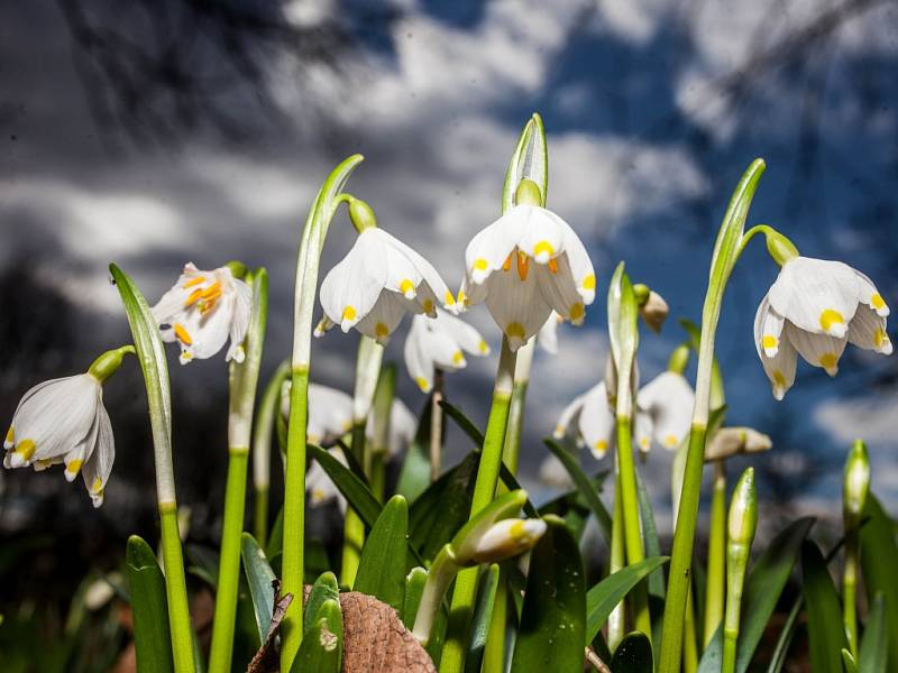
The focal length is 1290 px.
sensor-to-green leaf at (386, 555) distance: 25 cm
closest between the flower bell at (524, 278) and the green flower stalk at (625, 431): The flower bell
the point at (61, 390) camera range: 25 cm
depth to the white snowflake flower at (817, 319): 24 cm
the point at (397, 531) vs the green stem at (631, 519) farther: The green stem at (631, 519)
point-to-point distance the green stem at (631, 519)–the flower bell at (524, 278): 8 cm
range to the point at (786, 294): 24 cm
the point at (400, 272) camera depth: 24 cm
